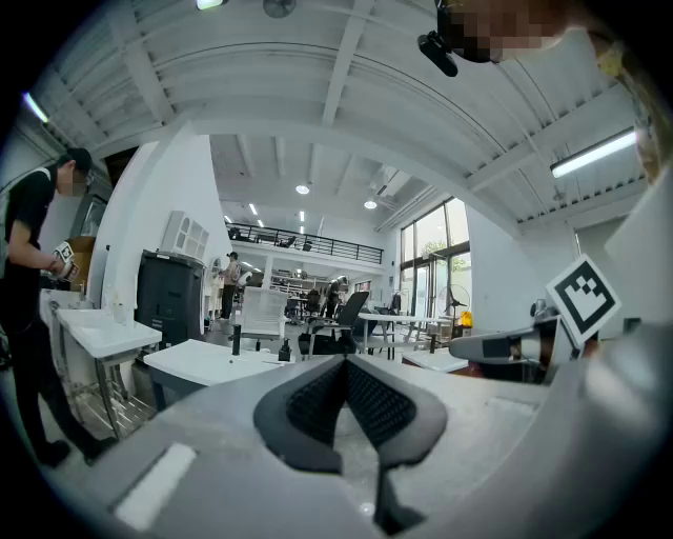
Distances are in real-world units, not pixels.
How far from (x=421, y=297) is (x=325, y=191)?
545.2cm

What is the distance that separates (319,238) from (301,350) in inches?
226.67

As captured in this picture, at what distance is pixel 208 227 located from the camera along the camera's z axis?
282.7 cm

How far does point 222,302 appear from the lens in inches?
124.88

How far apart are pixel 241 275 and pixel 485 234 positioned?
5.744 m

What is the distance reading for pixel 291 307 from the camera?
5060 mm

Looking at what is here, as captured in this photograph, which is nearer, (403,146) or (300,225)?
(403,146)

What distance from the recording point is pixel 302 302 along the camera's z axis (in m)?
5.231

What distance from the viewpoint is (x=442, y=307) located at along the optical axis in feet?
12.584

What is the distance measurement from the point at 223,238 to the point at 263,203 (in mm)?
2689

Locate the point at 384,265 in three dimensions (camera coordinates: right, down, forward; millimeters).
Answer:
(1885, -354, 6611)

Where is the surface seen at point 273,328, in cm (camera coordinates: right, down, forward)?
(-69.1, 57.5, 155.1)

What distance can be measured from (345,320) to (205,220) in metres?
3.444

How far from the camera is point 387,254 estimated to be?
6.468 m

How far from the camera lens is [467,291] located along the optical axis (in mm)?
3280

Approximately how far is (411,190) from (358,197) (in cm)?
219.4

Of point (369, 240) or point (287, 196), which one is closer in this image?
point (287, 196)

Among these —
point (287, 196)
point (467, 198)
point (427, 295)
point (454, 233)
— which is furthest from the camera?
point (287, 196)

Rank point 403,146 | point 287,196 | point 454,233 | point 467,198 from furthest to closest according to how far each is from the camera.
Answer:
point 287,196, point 454,233, point 467,198, point 403,146

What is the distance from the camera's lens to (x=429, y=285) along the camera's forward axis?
14.541 ft

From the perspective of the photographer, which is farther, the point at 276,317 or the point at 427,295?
the point at 427,295

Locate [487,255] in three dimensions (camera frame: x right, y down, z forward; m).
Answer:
(3.141, -0.404, 2.667)

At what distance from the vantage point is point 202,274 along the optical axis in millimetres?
1329
